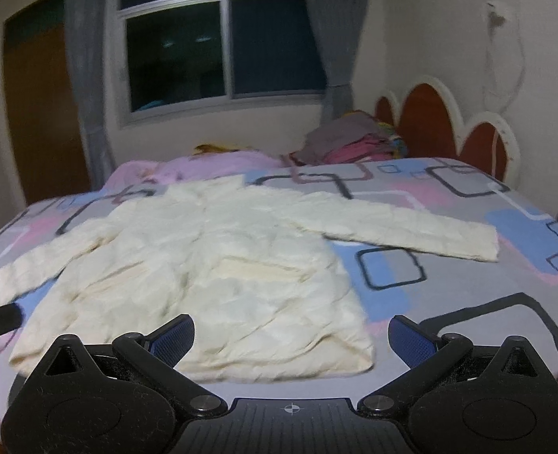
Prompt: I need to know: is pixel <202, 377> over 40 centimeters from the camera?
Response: no

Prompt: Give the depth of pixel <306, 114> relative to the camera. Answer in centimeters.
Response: 216.6 centimeters

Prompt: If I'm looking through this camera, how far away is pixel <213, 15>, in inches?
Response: 69.0 inches

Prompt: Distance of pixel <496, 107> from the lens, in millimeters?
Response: 991 millimeters

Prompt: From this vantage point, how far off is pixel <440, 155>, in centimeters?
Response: 142.6 centimeters

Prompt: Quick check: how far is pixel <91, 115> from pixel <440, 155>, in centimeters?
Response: 234.1 centimeters

